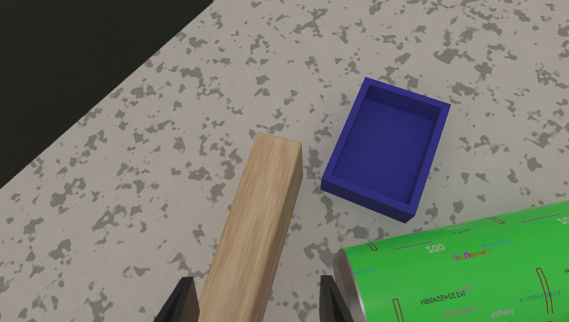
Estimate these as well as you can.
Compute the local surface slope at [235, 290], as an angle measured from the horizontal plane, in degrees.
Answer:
0
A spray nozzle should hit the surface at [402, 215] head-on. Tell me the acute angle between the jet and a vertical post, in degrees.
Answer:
89
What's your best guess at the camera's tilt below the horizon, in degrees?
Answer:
68
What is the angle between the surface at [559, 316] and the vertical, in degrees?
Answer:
48
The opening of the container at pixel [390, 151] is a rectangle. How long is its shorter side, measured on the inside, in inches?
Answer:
1.7
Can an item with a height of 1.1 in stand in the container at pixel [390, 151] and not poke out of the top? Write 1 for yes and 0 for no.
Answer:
0
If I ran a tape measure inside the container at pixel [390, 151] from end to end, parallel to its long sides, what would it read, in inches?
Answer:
2.5
